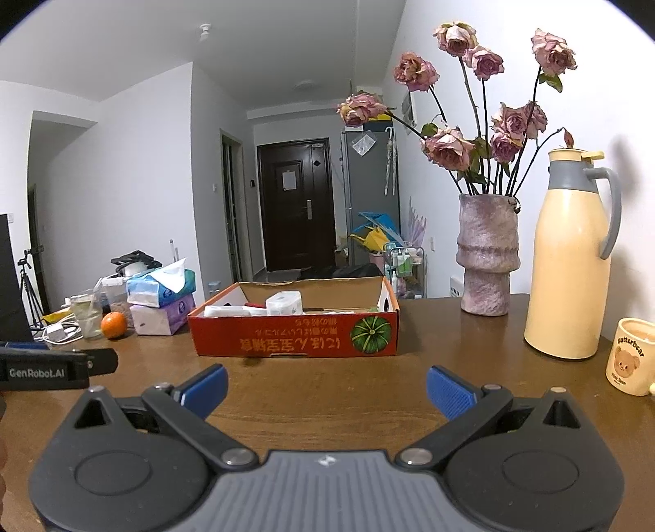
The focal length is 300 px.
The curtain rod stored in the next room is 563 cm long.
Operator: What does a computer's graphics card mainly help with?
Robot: Rendering images and video
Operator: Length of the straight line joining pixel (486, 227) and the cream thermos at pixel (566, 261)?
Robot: Approx. 19.5 cm
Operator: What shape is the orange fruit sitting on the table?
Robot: The orange fruit is round.
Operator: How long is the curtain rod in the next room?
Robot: 563 cm
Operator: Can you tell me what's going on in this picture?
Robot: A gripper reaches over a brown table holding an open red box, tissue packs, a vase of dusty pink roses, a pale yellow jug and a mug, with a hallway and a dark door behind.
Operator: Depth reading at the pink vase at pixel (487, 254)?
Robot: Approx. 51.7 cm
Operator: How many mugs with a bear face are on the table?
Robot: Just one
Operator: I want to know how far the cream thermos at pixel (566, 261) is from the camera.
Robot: Approx. 33.3 cm
